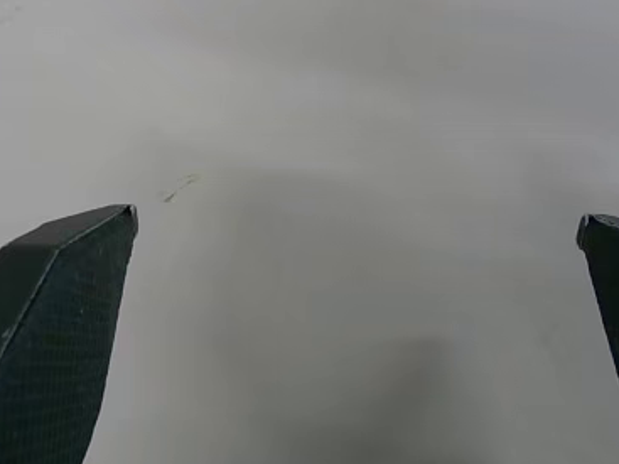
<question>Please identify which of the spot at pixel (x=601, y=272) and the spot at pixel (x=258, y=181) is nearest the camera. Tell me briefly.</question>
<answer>Pretty sure it's the spot at pixel (x=601, y=272).</answer>
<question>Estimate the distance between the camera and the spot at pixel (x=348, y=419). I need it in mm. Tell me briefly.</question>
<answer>Roughly 115 millimeters.</answer>
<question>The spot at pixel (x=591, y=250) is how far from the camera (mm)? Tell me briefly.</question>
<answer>It's about 98 millimeters away.</answer>
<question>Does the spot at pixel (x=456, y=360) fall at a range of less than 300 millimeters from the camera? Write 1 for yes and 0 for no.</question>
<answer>1</answer>
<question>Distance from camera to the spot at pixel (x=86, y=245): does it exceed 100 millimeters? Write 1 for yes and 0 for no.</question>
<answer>0</answer>
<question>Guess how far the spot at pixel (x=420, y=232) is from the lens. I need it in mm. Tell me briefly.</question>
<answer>The depth is 133 millimeters.</answer>
